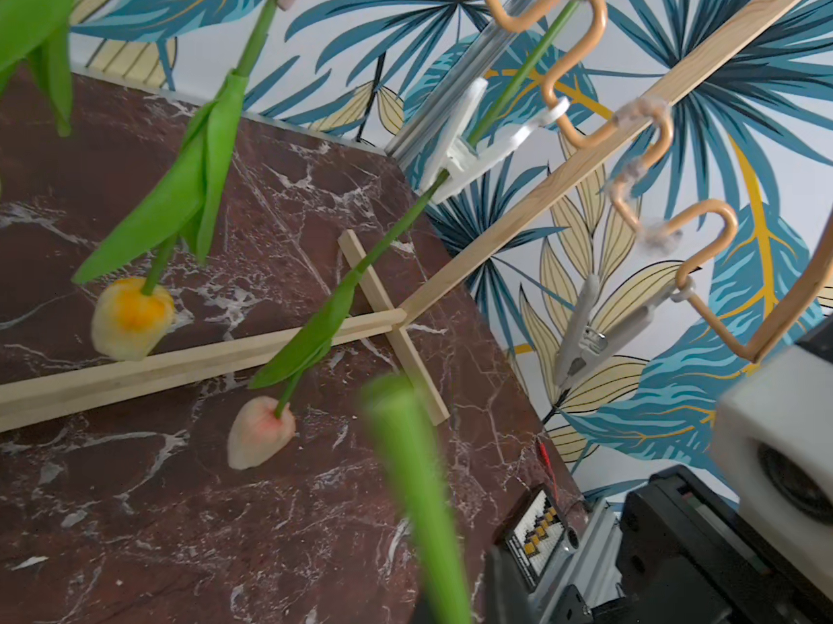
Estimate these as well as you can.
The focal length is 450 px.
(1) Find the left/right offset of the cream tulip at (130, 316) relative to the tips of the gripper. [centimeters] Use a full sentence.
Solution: The side-to-side move that centers the gripper on the cream tulip at (130, 316) is 17.7 cm left.
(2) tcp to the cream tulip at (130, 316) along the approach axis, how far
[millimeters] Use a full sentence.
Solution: The forward distance from the fingertips along the approach axis to the cream tulip at (130, 316) is 150 mm.
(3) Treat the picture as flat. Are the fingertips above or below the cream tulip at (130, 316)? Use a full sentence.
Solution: In the picture, the fingertips are below the cream tulip at (130, 316).
